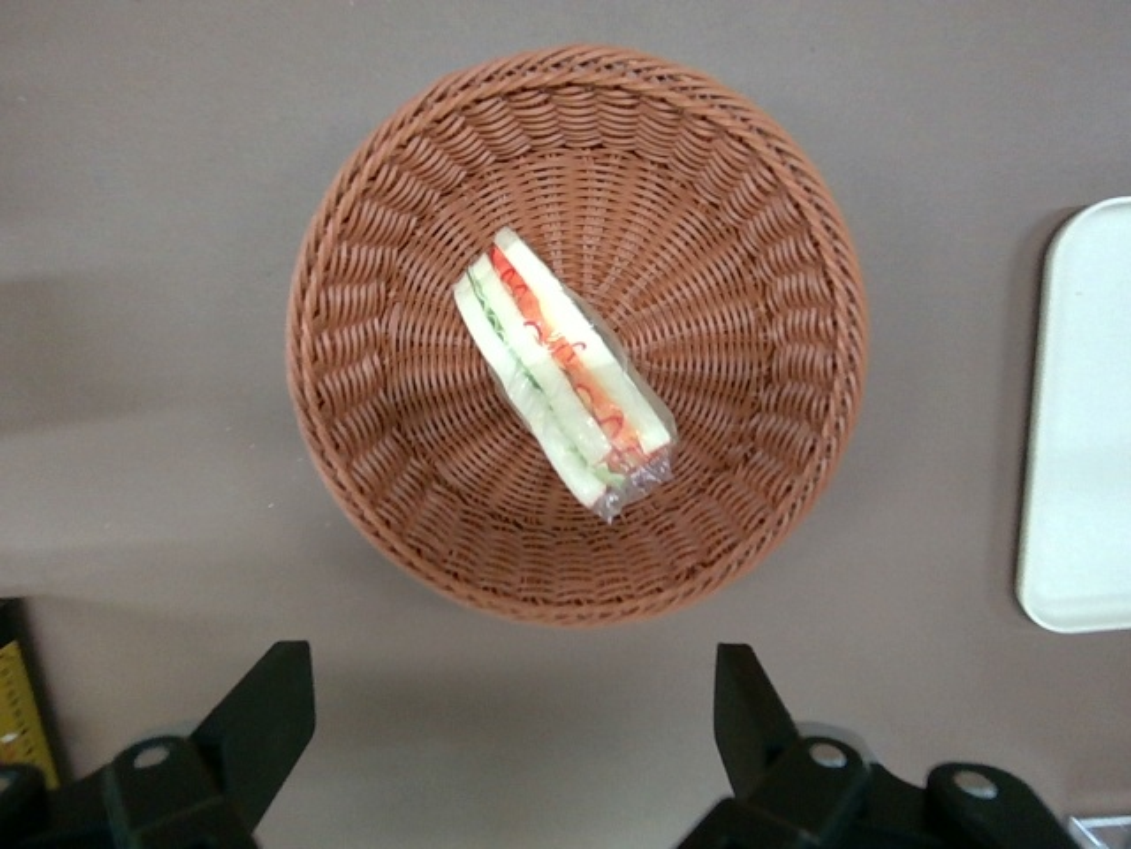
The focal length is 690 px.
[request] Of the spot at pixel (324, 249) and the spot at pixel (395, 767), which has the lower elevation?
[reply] the spot at pixel (395, 767)
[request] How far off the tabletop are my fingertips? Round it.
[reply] about 0.26 m
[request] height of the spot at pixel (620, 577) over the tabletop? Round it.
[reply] about 0.04 m
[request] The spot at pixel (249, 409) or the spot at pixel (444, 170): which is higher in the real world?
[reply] the spot at pixel (444, 170)
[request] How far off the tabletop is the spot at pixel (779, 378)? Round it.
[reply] about 0.02 m
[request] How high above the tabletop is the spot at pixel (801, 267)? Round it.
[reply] about 0.04 m
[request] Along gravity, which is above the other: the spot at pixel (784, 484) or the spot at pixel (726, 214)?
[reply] the spot at pixel (784, 484)
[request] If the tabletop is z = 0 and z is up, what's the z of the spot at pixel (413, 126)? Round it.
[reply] about 0.06 m
